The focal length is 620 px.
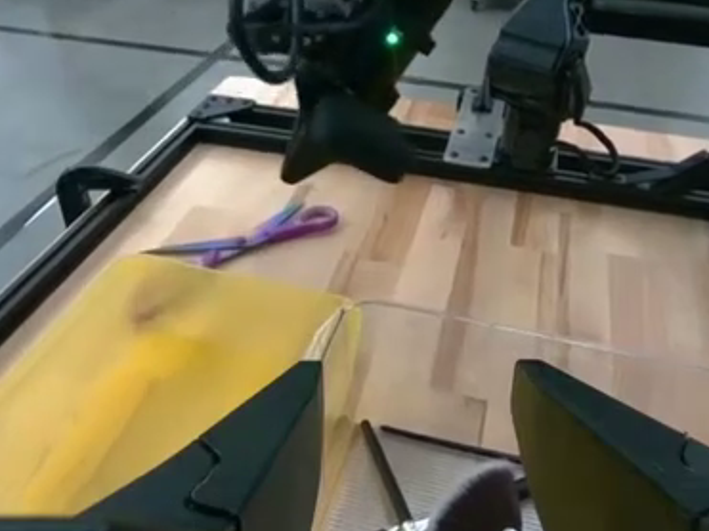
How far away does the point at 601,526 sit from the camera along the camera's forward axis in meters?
0.075

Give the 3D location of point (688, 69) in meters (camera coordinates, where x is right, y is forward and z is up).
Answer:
(1.683, 3.080, 0.986)

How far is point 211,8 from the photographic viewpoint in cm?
368.7

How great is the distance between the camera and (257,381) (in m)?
0.447

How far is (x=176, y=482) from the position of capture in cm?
6.4

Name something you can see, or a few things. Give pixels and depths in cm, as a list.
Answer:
- broad brush (465, 524): 36.0 cm

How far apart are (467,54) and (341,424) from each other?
2.957m

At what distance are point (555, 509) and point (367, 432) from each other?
0.333 metres

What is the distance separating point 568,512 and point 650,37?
106.0cm

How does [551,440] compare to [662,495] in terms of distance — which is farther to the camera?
[551,440]

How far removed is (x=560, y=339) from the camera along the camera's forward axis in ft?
1.580

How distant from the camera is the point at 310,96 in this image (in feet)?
1.350

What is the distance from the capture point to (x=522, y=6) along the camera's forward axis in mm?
546

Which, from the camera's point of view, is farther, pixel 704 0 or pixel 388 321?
pixel 704 0

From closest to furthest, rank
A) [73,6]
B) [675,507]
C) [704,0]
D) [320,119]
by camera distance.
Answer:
[675,507], [320,119], [704,0], [73,6]

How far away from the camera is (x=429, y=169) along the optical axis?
659mm

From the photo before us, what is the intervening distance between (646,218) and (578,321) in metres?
0.181

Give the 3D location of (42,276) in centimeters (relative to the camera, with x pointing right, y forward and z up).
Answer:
(-25.5, 50.9, -0.9)
